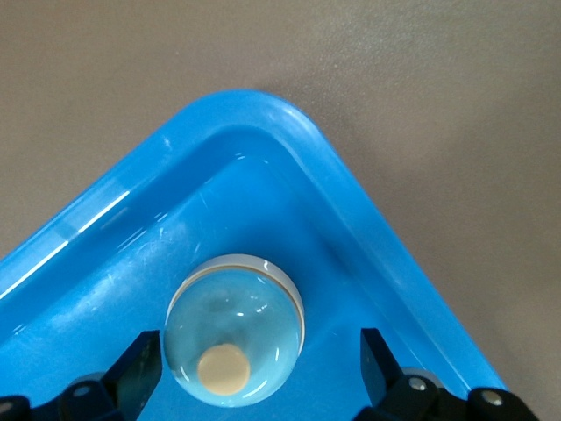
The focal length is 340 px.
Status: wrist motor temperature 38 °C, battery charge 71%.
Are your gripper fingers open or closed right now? The gripper fingers are open.
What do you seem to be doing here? reaching for a pale-blue domed object
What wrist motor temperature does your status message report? The wrist motor temperature is 38 °C.
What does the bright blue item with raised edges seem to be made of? glossy plastic
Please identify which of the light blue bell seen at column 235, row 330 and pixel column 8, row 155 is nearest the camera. the light blue bell seen at column 235, row 330
